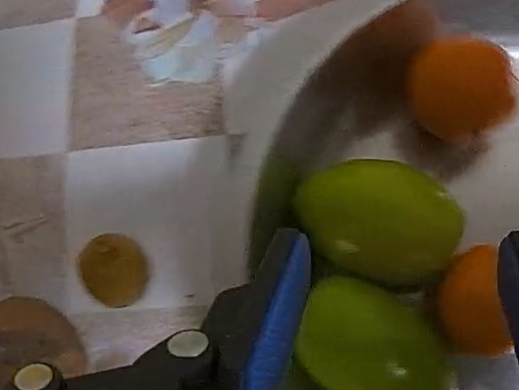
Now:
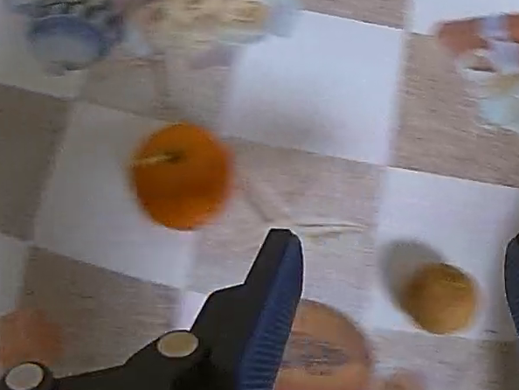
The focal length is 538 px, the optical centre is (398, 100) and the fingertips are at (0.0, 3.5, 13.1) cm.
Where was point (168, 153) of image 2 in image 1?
out of view
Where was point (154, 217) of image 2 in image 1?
out of view
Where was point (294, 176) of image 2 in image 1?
out of view
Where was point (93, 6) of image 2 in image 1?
out of view
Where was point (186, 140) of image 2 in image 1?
out of view
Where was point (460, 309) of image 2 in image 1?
[124, 279]
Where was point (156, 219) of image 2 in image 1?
out of view
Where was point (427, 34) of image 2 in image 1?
[96, 14]
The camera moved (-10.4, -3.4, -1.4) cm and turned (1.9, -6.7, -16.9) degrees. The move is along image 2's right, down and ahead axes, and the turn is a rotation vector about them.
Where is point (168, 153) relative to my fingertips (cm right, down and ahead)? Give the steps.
Match in image 1: out of view, so can't triangulate
Depth by eye ~ 16.4 cm
Right of the camera ~ -7.5 cm
Down from the camera ~ 1.7 cm
Offset = (right, down, depth) - fingertips = (-7.5, 1.7, 16.4) - (0.0, 3.5, 13.1) = (-7.5, -1.8, 3.3) cm
Between the fingers? no
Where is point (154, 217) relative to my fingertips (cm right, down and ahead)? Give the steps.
Match in image 1: out of view, so can't triangulate
Depth by eye ~ 16.3 cm
Right of the camera ~ -8.1 cm
Down from the camera ~ 3.9 cm
Offset = (right, down, depth) - fingertips = (-8.1, 3.9, 16.3) - (0.0, 3.5, 13.1) = (-8.1, 0.4, 3.2) cm
Between the fingers? no
